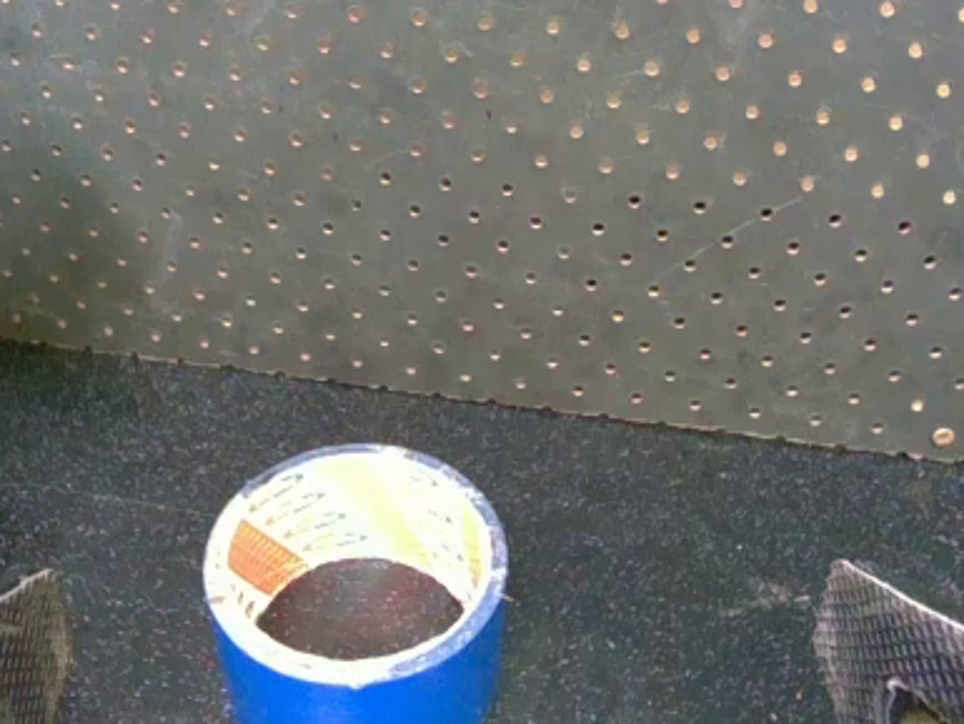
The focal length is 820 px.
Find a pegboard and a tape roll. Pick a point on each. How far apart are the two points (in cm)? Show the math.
Pegboard: pixel (752, 154), depth ≈ 30.7 cm
Tape roll: pixel (351, 499), depth ≈ 26.9 cm
Offset across the image ≈ 19.0 cm
Depth offset = 30.7 - 26.9 = 3.8 cm
Straight-line distance = √(offset across the image² + depth offset²) = √(19.0² + 3.8²) = 19.4 cm
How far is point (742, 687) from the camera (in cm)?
24.6
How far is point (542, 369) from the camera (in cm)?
36.9
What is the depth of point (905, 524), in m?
0.305
